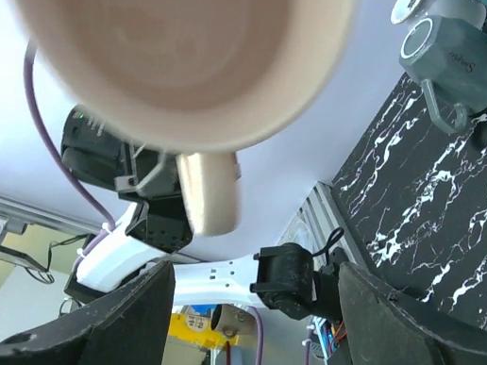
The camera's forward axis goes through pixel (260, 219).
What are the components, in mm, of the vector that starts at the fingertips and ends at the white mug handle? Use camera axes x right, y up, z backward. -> -15, 33, 33
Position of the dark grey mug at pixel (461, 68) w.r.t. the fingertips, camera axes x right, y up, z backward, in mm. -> 221, 184, -251
